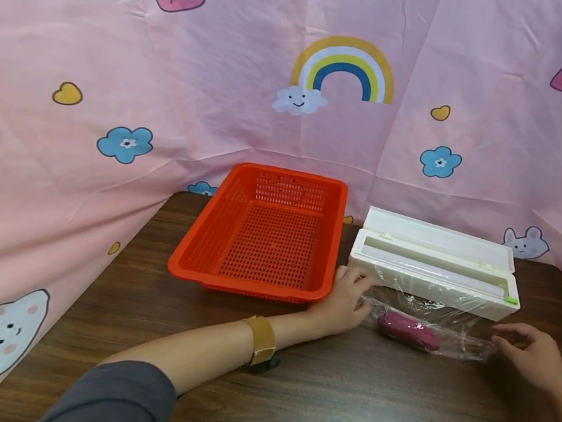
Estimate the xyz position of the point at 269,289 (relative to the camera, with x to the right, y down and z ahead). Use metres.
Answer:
(-0.016, 0.140, 0.506)

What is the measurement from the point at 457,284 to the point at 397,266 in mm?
123

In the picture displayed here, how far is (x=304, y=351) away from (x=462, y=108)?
1.813ft

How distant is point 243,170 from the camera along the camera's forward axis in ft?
2.417

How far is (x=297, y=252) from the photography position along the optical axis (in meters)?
0.682

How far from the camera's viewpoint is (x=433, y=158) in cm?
57.8

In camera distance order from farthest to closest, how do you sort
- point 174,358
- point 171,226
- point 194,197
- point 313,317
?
point 194,197, point 171,226, point 313,317, point 174,358

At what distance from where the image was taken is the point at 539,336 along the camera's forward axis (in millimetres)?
416

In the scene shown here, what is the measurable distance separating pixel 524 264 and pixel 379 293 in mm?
456

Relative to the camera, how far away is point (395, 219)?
0.652m

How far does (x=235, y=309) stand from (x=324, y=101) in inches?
18.08

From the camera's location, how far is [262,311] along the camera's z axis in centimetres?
56.1

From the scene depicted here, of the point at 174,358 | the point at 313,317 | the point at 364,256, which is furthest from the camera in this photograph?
the point at 364,256

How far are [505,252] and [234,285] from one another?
1.860ft

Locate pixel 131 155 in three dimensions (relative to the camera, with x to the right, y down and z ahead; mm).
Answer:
(-253, -107, 597)

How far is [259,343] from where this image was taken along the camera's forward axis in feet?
1.388

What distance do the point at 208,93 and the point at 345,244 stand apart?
0.482 metres

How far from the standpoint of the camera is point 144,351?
1.261ft

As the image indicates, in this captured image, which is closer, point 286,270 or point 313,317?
point 313,317

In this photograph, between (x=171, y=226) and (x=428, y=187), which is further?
(x=171, y=226)

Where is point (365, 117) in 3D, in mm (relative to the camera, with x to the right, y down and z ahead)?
(162, -203, 578)

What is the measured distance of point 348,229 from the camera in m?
0.768
